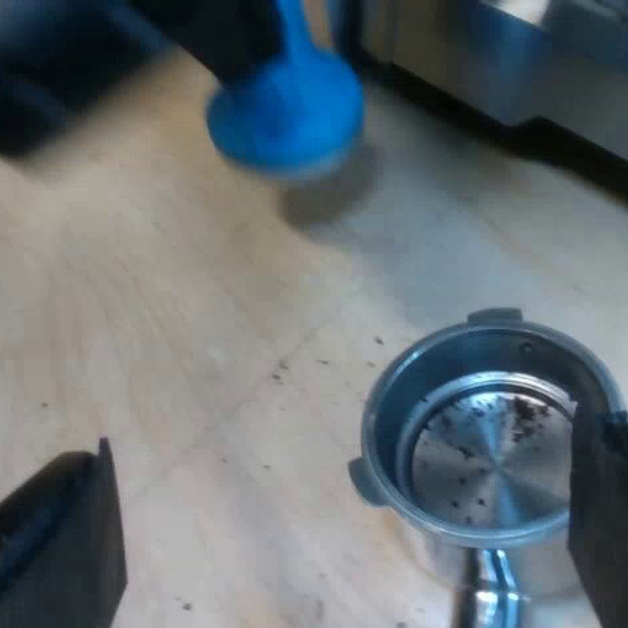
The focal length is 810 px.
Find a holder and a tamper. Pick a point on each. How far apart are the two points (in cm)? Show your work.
Holder: at (491, 442), depth ≈ 20.3 cm
Tamper: at (286, 98), depth ≈ 24.0 cm
Offset across the image ≈ 11.1 cm
Depth offset = 24.0 − 20.3 = 3.7 cm
Distance = √(offset across the image² + depth offset²) = √(11.1² + 3.7²) = 11.7 cm
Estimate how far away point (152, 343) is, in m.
0.260
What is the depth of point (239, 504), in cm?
22.3
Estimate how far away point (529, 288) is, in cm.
25.0
